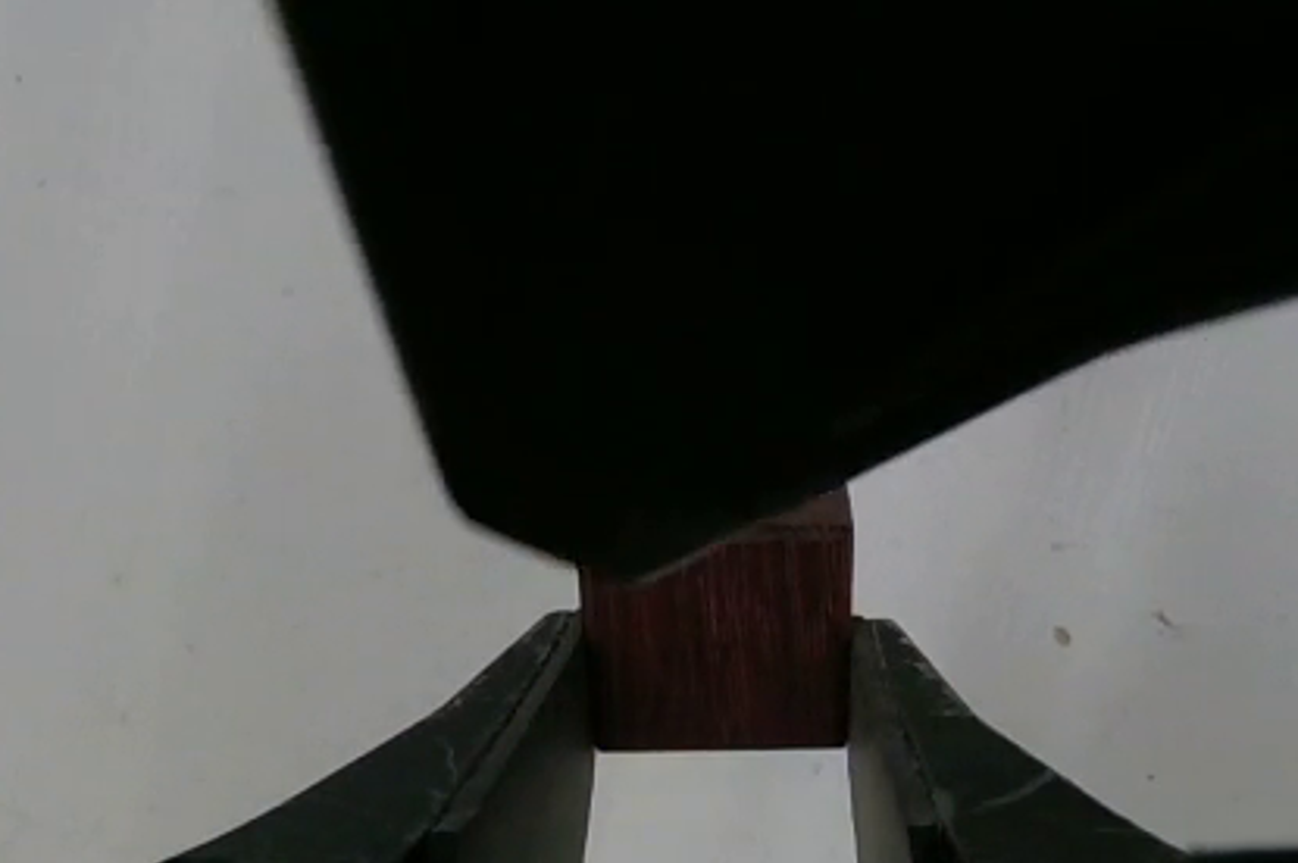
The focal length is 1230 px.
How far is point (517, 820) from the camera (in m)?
0.101
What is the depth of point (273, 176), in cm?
37.3
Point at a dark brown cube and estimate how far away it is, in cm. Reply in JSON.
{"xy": [720, 645], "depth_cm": 13.8}
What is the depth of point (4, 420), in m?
0.396
